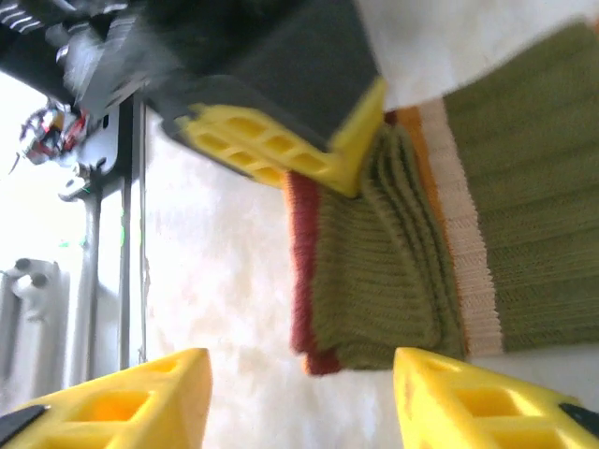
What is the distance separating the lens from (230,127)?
0.108 m

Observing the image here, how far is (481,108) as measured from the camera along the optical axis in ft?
0.419

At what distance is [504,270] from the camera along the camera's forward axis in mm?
112

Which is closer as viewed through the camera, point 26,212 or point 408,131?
point 408,131

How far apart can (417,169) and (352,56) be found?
1.78 inches

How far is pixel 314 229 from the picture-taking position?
124 millimetres

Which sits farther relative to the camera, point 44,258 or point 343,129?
point 44,258

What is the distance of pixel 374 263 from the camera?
0.124m

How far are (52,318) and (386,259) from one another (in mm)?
209

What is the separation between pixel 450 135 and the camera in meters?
0.132

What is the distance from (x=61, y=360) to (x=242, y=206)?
148mm

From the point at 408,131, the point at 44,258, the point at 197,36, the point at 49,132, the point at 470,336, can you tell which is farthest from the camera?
the point at 49,132

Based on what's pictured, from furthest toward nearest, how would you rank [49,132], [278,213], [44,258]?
1. [49,132]
2. [44,258]
3. [278,213]

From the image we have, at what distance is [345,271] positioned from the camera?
0.125 m

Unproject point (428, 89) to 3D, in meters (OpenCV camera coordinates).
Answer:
(0.052, -0.056, 0.148)

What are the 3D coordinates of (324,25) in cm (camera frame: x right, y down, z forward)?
(0.7, -5.7, 10.3)

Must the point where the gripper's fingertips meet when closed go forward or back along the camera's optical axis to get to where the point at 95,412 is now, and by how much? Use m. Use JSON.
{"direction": "back", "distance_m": 0.028}

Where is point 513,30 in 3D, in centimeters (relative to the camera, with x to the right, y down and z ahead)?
(8.0, -7.4, 13.6)

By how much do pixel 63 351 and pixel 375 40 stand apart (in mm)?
242

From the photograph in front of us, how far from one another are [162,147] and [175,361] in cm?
17.8

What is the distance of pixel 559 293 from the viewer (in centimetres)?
10.4

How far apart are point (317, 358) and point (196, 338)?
7.9cm

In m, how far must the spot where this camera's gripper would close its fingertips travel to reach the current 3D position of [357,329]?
0.032

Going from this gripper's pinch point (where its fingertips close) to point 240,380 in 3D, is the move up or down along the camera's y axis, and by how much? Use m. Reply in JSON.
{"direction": "down", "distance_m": 0.029}

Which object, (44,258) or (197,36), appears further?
(44,258)

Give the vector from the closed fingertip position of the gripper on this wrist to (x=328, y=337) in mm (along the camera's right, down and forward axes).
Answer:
(9, 0, 25)

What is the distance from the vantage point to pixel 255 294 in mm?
163
